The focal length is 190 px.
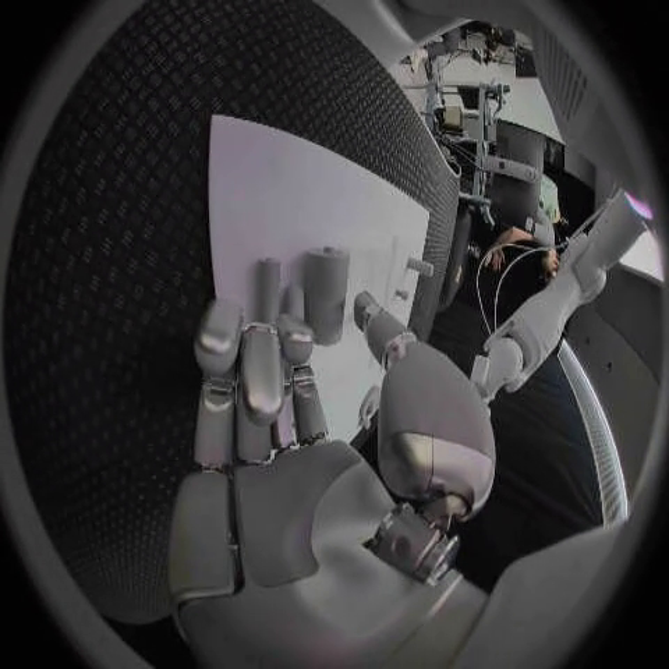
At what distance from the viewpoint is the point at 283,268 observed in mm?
132

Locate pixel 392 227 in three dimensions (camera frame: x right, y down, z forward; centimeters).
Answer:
(8.4, -11.3, 22.6)

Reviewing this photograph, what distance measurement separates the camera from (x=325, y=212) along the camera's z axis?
0.468 ft

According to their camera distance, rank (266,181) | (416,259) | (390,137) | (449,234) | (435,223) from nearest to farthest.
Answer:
(266,181) < (390,137) < (416,259) < (435,223) < (449,234)

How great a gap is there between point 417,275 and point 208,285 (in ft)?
1.257

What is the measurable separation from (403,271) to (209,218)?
28.2 centimetres

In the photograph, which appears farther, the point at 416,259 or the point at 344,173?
the point at 416,259

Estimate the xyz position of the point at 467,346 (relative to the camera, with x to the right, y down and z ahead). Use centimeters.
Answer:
(151.6, 11.1, 172.8)

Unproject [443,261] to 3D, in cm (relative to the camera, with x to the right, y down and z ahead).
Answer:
(40.0, -20.2, 56.5)

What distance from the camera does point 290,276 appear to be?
140 millimetres

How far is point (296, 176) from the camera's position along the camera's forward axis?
11.4 cm

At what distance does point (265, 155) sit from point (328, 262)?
7.2cm

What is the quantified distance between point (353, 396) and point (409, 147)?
31.8cm

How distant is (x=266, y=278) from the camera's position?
0.358ft

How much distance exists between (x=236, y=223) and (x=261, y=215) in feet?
0.058

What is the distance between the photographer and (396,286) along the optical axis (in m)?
0.284

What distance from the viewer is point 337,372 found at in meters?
0.232

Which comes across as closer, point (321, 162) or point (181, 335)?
point (181, 335)

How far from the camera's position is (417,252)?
32.4 cm

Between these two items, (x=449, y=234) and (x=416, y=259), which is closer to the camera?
(x=416, y=259)

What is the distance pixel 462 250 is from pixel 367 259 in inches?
62.54

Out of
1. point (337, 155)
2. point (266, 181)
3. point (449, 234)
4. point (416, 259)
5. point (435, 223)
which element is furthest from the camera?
point (449, 234)

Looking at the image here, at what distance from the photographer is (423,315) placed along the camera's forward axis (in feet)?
1.741
